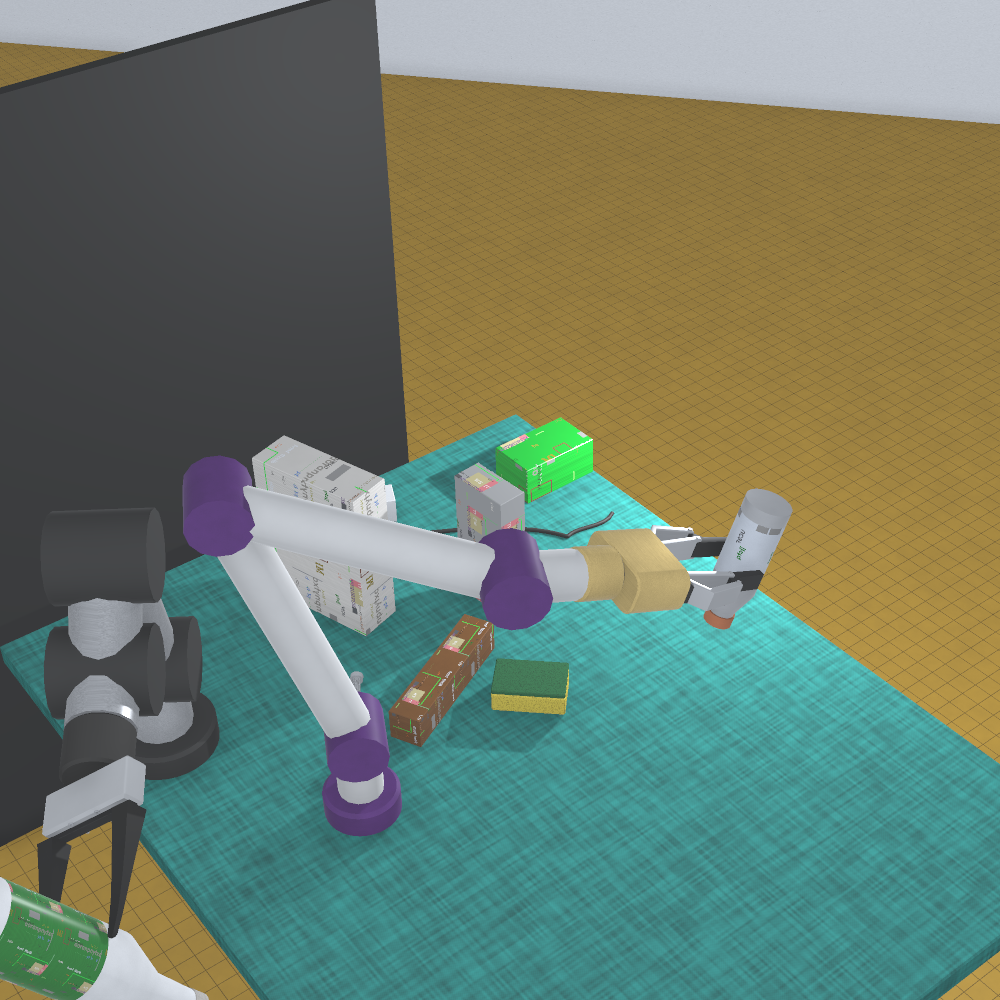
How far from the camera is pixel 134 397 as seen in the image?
2.37m

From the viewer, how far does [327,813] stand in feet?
5.82

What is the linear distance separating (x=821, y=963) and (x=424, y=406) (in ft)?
7.01

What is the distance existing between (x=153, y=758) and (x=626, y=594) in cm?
60.0

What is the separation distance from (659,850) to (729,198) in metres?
2.88

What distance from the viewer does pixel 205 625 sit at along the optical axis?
2.05 metres

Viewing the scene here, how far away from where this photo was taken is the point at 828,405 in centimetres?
356.3

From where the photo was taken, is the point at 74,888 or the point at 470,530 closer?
the point at 470,530

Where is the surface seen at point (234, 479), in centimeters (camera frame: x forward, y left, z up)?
(151.3, 24.5, 1.9)

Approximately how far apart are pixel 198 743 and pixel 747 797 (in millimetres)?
613

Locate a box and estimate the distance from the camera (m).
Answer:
(441, 680), 1.899 m

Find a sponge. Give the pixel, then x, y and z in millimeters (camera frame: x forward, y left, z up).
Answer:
(530,686), at (1900, -35, -216)

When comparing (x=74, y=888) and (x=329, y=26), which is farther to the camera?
(x=74, y=888)

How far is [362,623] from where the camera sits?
79.28 inches

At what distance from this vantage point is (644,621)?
203.4 centimetres

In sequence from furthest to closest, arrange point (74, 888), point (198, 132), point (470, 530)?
point (74, 888)
point (198, 132)
point (470, 530)

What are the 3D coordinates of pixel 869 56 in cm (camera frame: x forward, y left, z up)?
(463.7, -104.4, 125.3)

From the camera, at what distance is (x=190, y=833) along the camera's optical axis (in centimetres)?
177.9

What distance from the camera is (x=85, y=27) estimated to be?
522.1cm
